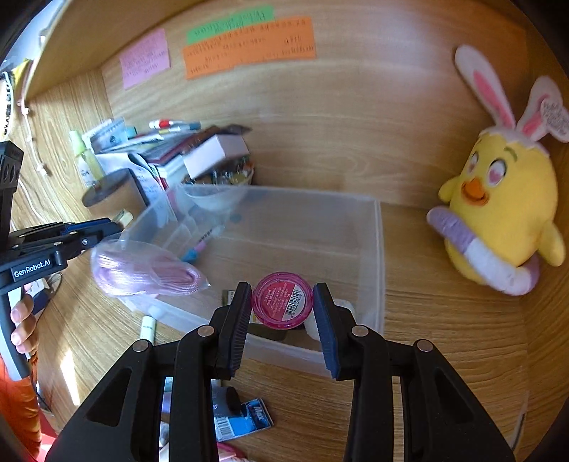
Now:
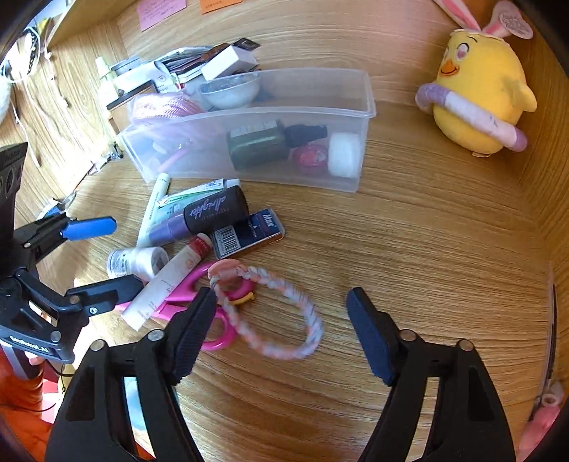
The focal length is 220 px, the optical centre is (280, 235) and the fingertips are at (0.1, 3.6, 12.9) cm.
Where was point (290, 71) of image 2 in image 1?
[284, 190]
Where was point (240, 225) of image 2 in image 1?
[233, 412]
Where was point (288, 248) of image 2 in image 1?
[277, 436]
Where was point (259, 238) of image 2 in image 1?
[250, 430]
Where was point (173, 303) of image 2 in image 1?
out of view
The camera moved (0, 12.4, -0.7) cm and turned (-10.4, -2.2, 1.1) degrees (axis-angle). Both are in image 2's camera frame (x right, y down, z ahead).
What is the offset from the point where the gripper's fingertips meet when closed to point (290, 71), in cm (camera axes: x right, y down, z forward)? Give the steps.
In image 1: (284, 190)
Lens distortion: too large to triangulate
Depth by eye ≈ 22.2 cm
Right of the camera ≈ 1.2 cm
Down from the camera ≈ -20.9 cm
Offset = (right, down, depth) − fingertips = (1.2, -20.9, 22.2) − (0.1, 3.6, 12.9) = (1.1, -24.5, 9.3) cm
Would the fingertips close on that exact spot? no
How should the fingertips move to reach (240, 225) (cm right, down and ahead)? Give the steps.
In image 1: (233, 412)
Lens distortion: too large to triangulate
Depth by eye ≈ 15.9 cm
Right of the camera = (x − centre x) × depth ÷ focal length = (240 − 280) × 15.9 ÷ 220 = -2.9 cm
Down from the camera = (y − centre y) × depth ÷ focal length = (225 − 235) × 15.9 ÷ 220 = -0.7 cm
Offset = (right, down, depth) − fingertips = (-2.9, -0.7, 15.9) − (0.1, 3.6, 12.9) = (-3.0, -4.3, 3.0) cm
Would the fingertips close on that exact spot? no
